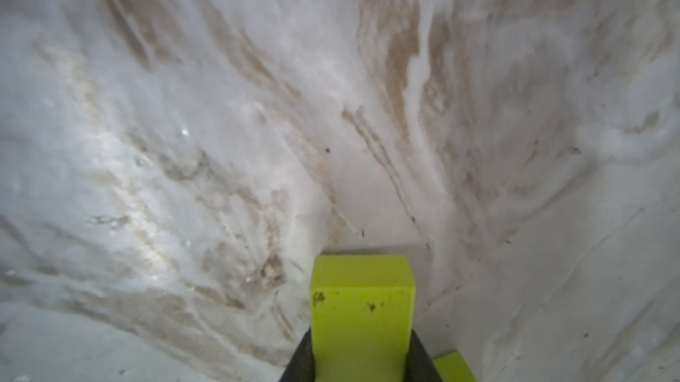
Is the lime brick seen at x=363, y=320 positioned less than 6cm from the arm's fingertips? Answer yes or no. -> yes
